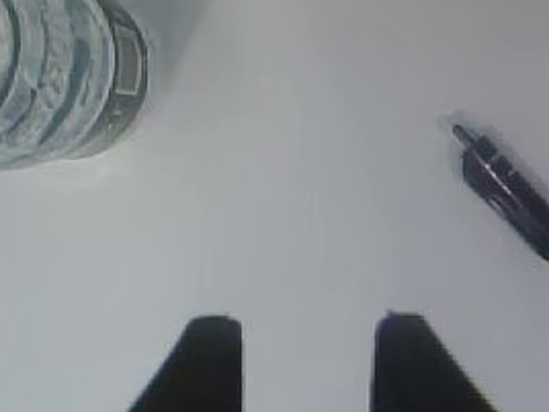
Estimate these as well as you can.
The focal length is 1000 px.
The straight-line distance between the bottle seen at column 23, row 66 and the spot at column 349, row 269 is 172 mm.
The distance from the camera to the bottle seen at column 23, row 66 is 231 mm.
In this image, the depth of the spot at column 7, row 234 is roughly 378 mm.
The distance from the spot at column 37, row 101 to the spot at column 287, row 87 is 137 mm.
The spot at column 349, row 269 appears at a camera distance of 370 mm.
